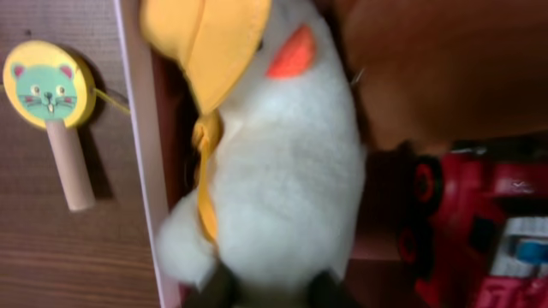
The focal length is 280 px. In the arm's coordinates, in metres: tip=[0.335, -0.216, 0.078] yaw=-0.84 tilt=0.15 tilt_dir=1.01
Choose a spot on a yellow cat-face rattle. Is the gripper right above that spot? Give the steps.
Yellow cat-face rattle: pixel (48, 78)
Spot straight below the gripper: (272, 253)
Gap right in the picture ≈ -0.132 m
Gap up in the picture ≈ 0.053 m
Picture right, in the arm's axes = (cos(yaw), sin(yaw)) = (cos(-0.84), sin(-0.84)) = (0.667, -0.745)
Picture up, in the arm's axes = (-sin(yaw), cos(yaw)) = (0.745, 0.667)
Move = gap right × picture right + gap up × picture up = -0.132 × (0.667, -0.745) + 0.053 × (0.745, 0.667) = (-0.049, 0.134) m
New position = tip + move = (0.335, -0.216) + (-0.049, 0.134) = (0.286, -0.082) m
Distance to move = √((-0.049)² + 0.134²) = 0.143 m
Lined up (within 0.02 m)? 0.143 ≥ 0.02, so no
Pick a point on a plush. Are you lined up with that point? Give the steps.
Plush: pixel (288, 229)
Spot straight below the gripper: (272, 253)
Gap right in the picture ≈ 0.005 m
Gap up in the picture ≈ 0.018 m
Picture right, in the arm's axes = (cos(yaw), sin(yaw)) = (cos(-0.84), sin(-0.84)) = (0.667, -0.745)
Picture up, in the arm's axes = (-sin(yaw), cos(yaw)) = (0.745, 0.667)
Move = gap right × picture right + gap up × picture up = 0.005 × (0.667, -0.745) + 0.018 × (0.745, 0.667) = (0.017, 0.008) m
New position = tip + move = (0.335, -0.216) + (0.017, 0.008) = (0.352, -0.208) m
Distance to move = √(0.017² + 0.008²) = 0.019 m
Lined up (within 0.02 m)? 0.019 < 0.02, so yes
